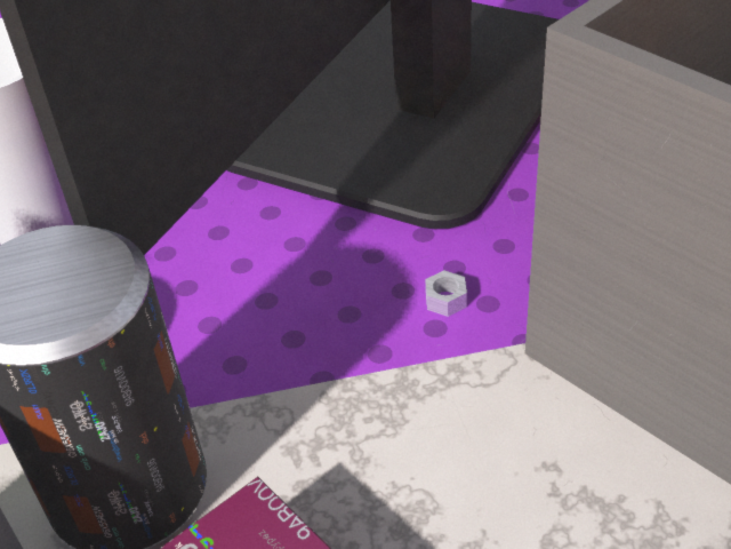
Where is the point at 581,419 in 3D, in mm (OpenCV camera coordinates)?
(95, 63, 436)

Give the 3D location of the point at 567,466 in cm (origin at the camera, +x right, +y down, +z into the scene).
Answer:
(8.5, 8.0, 41.9)

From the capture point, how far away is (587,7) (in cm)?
35.7

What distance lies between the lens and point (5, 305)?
0.334 metres

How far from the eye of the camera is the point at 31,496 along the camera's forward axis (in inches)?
16.78

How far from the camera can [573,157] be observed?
14.67 inches

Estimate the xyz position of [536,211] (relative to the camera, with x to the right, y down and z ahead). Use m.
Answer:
(0.069, -0.026, 0.405)

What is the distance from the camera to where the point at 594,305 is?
1.344 feet

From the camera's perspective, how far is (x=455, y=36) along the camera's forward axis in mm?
582

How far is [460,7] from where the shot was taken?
0.577m

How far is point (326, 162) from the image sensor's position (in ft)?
1.851

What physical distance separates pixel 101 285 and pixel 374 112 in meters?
0.293

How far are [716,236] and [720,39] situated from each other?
135 millimetres

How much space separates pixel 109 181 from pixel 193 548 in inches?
5.42

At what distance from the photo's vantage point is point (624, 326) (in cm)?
40.3

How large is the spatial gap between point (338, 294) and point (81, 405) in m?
0.187

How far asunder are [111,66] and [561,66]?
16.0 cm
